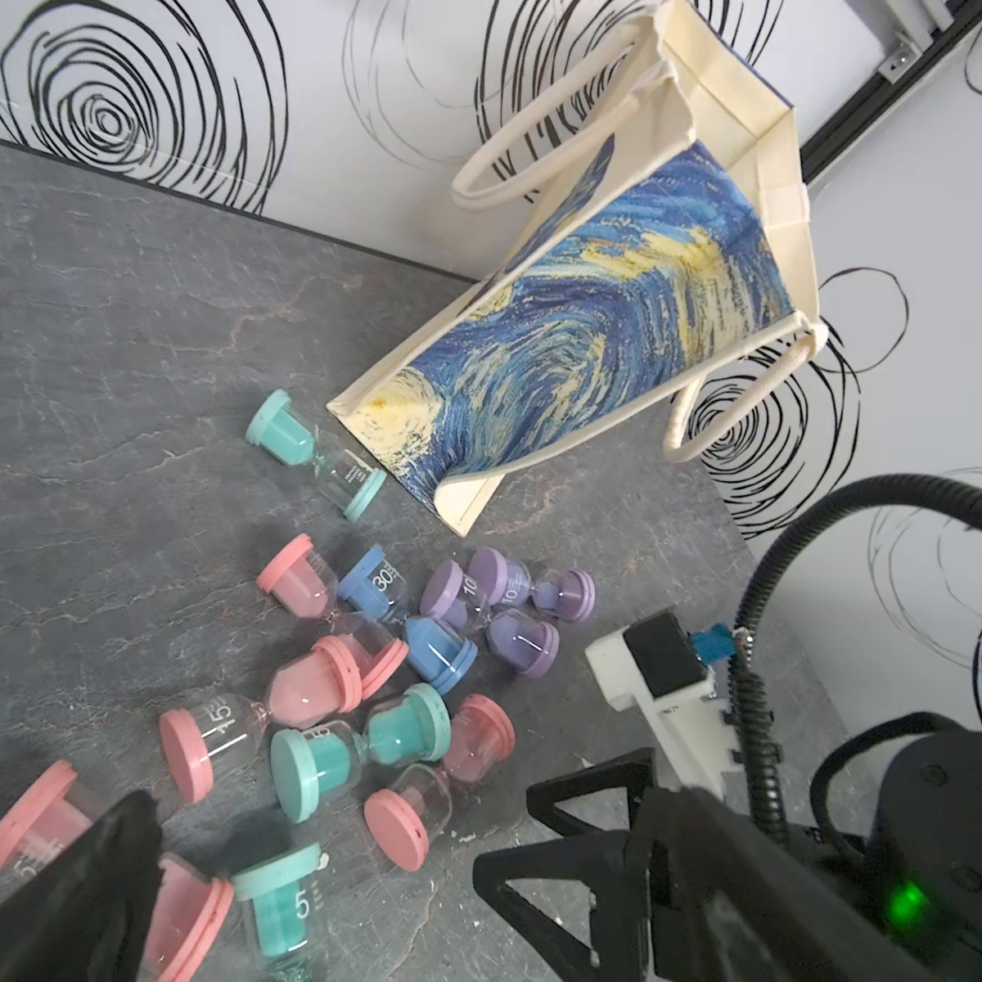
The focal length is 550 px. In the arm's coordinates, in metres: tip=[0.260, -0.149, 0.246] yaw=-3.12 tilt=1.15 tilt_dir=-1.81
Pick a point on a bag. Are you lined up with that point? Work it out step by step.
Bag: at (656, 274)
Going straight down, the gripper lands at: (165, 874)
Error right in the picture ≈ 0.180 m
Error up in the picture ≈ 0.286 m
Picture right, in the arm's axes = (cos(yaw), sin(yaw)) = (cos(-3.12), sin(-3.12)) = (-1.000, -0.022)
Picture up, in the arm's axes = (-sin(yaw), cos(yaw)) = (0.022, -1.000)
Move = error right * picture right + error up * picture up = 0.180 * (-1.000, -0.022) + 0.286 * (0.022, -1.000) = (-0.174, -0.290) m
Goal = tip + move = (0.260, -0.149) + (-0.174, -0.290) = (0.086, -0.439) m
Distance to move = sqrt((-0.174)^2 + (-0.290)^2) = 0.338 m
Lined up (within 0.02 m)? 0.338 >= 0.02, so no
